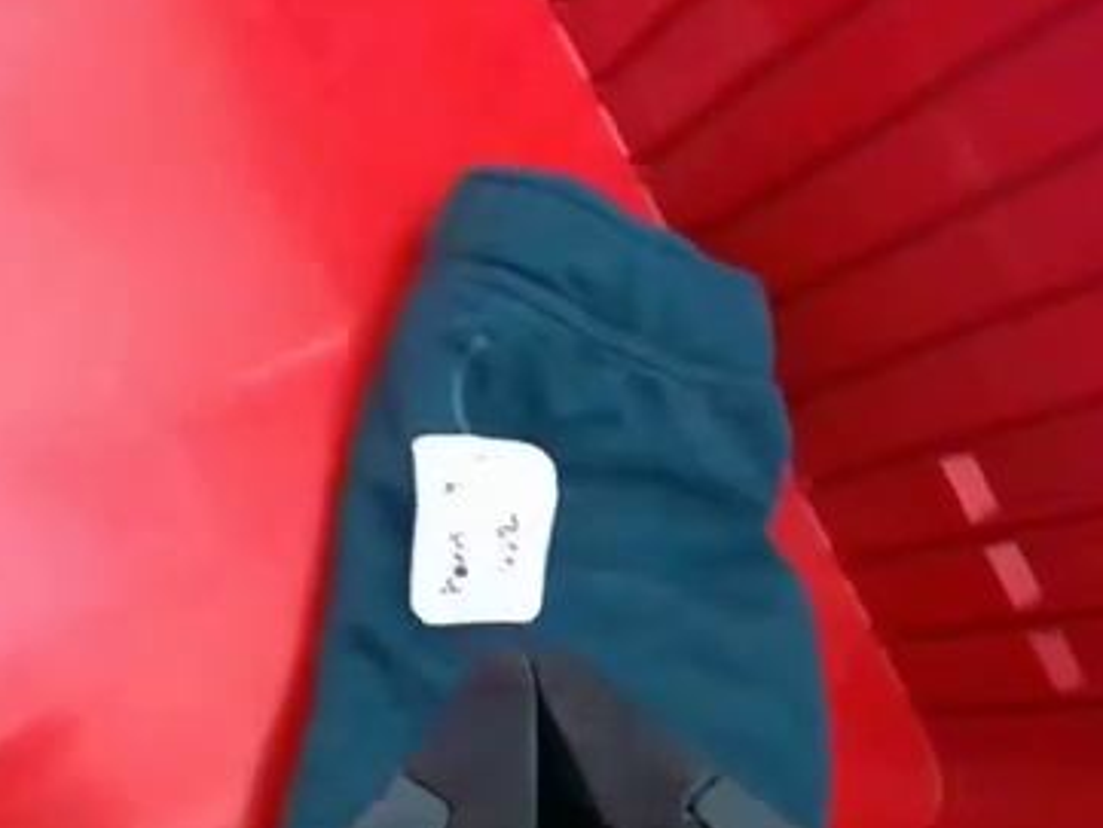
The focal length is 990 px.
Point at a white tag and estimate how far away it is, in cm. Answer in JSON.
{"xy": [487, 478], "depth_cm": 25.9}
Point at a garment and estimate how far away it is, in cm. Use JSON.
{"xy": [582, 346], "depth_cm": 27.8}
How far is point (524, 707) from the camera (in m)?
0.09
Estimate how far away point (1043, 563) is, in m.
0.29
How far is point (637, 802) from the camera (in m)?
0.07
